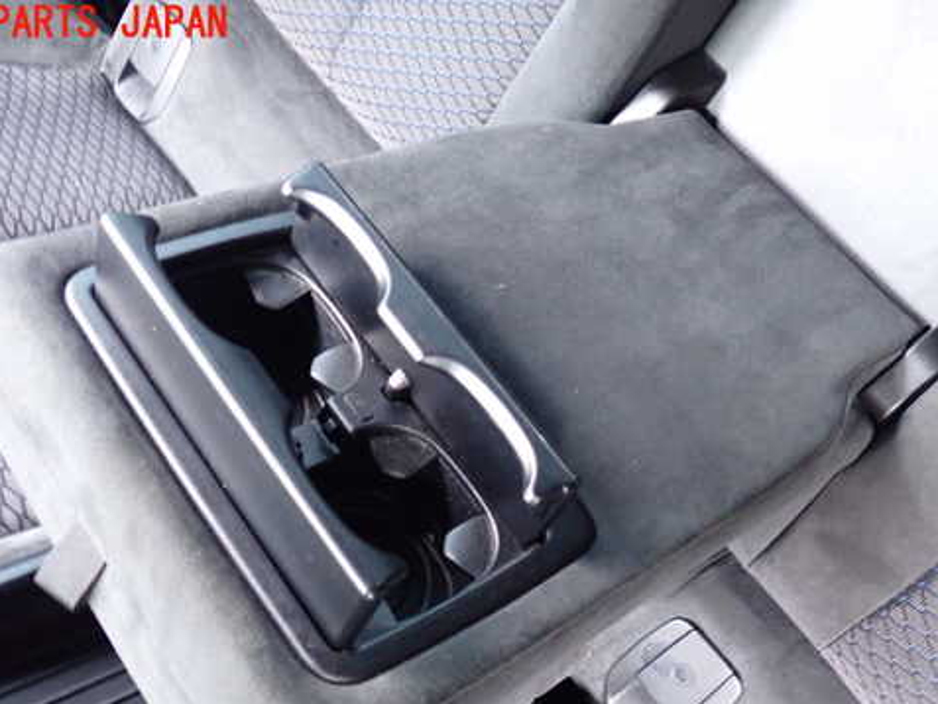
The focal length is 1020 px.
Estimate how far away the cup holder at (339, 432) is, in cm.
41.1
